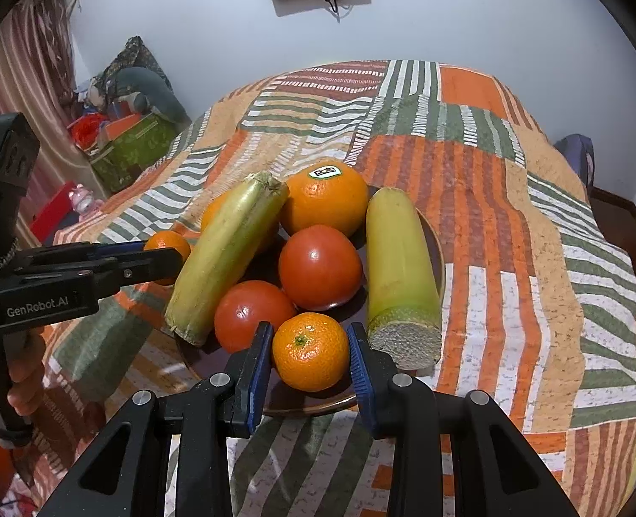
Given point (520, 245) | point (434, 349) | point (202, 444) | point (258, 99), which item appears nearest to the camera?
point (202, 444)

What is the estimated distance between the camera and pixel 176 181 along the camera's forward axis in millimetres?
355

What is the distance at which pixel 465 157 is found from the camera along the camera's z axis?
9.40 inches

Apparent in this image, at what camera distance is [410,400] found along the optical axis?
6.4cm

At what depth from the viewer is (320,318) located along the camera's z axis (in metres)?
0.105

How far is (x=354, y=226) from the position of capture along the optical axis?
0.172 meters

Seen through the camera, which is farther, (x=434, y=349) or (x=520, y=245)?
(x=520, y=245)

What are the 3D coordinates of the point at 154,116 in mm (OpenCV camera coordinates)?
(-928, -832, 1127)

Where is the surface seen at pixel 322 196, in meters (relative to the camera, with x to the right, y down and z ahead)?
(0.003, -0.038, 0.160)

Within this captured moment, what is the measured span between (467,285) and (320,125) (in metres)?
0.300

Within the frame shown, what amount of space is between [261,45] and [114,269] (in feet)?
4.219

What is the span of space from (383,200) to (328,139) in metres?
0.201

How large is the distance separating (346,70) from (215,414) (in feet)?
1.763

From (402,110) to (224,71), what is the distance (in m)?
1.197

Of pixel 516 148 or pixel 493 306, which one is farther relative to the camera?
pixel 516 148

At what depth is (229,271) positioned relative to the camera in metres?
0.143

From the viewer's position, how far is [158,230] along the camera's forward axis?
0.935 feet

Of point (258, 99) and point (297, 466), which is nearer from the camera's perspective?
point (297, 466)

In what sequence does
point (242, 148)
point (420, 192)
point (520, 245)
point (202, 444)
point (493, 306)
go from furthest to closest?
point (242, 148)
point (420, 192)
point (520, 245)
point (493, 306)
point (202, 444)

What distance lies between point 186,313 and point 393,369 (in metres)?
0.114

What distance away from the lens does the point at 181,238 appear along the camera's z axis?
0.158 m

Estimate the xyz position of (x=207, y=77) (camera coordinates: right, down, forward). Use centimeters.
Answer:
(-57.2, -96.8, 106.0)

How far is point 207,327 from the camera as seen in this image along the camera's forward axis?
14.1cm
